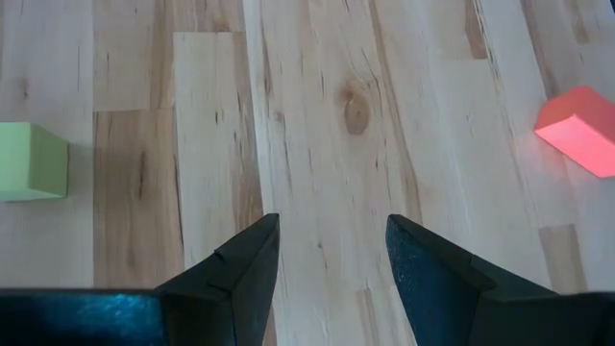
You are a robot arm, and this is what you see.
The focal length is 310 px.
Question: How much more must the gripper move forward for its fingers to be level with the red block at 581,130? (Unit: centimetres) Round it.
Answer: 10 cm

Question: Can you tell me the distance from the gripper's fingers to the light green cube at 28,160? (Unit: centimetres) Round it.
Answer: 14 cm

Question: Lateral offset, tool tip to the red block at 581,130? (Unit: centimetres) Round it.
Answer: Right by 17 cm

